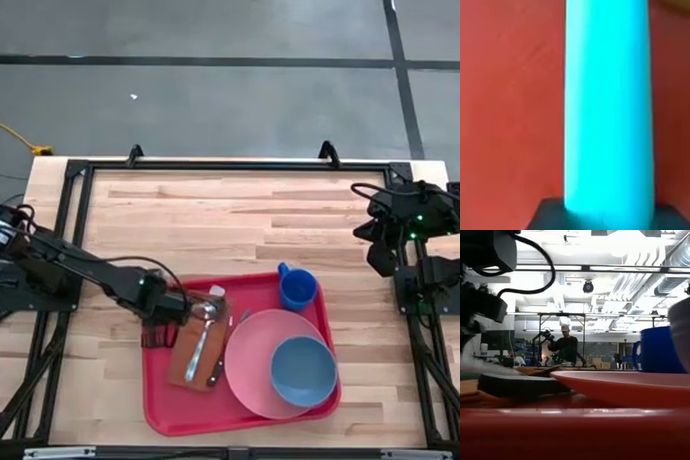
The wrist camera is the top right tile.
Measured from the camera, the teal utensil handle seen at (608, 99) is 3.6 in away.
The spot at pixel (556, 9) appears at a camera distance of 4.0 in.
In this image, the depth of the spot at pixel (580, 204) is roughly 3.7 in.
